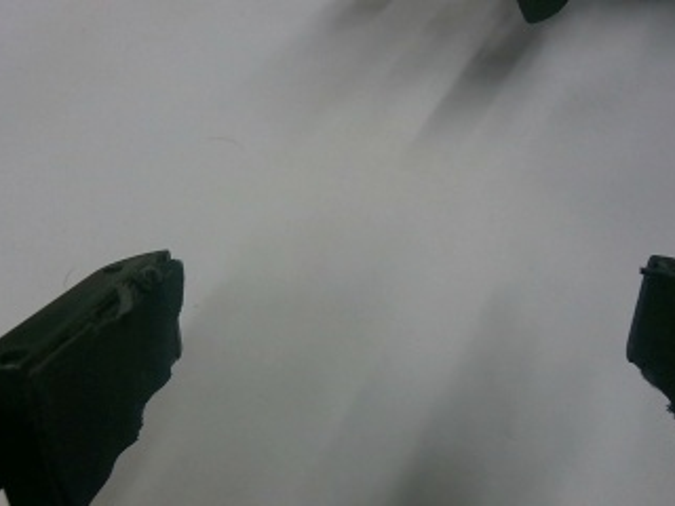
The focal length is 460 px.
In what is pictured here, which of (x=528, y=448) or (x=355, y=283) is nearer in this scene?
(x=528, y=448)

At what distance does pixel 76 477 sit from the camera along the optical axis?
0.212 feet

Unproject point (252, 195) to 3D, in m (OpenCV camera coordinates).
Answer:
(-0.036, -0.025, 0.198)

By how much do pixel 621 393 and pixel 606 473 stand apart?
0.088 feet

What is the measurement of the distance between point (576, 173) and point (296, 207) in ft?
0.401

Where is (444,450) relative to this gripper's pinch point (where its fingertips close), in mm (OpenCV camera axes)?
(18, 55, 30)

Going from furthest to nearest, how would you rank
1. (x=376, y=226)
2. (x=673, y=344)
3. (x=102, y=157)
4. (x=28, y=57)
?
(x=28, y=57), (x=102, y=157), (x=376, y=226), (x=673, y=344)

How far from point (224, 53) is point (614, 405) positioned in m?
0.242

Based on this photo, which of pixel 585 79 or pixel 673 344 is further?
pixel 585 79

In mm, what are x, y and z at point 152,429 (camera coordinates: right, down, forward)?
(-60, 57, 151)

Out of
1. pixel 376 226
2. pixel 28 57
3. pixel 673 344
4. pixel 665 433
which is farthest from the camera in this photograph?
pixel 28 57

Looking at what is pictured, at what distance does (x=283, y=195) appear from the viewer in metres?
0.197

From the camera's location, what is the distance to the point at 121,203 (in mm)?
200

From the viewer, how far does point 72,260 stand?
187 mm

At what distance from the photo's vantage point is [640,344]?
3.21 inches

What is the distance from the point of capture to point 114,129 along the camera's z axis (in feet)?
0.733

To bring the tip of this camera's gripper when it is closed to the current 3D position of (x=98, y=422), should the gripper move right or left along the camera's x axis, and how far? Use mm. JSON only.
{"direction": "left", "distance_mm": 50}

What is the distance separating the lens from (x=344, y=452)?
0.472ft

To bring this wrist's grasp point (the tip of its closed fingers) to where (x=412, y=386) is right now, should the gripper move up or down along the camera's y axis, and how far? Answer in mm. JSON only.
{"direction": "down", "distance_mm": 37}

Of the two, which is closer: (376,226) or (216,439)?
(216,439)

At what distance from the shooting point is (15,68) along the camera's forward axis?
252 millimetres

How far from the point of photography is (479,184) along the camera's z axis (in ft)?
0.637

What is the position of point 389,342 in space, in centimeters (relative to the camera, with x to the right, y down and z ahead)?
(1.8, 3.2, 16.1)

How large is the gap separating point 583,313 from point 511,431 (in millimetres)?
52

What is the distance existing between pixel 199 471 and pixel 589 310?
14.4 cm

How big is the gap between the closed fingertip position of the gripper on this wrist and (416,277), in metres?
0.063
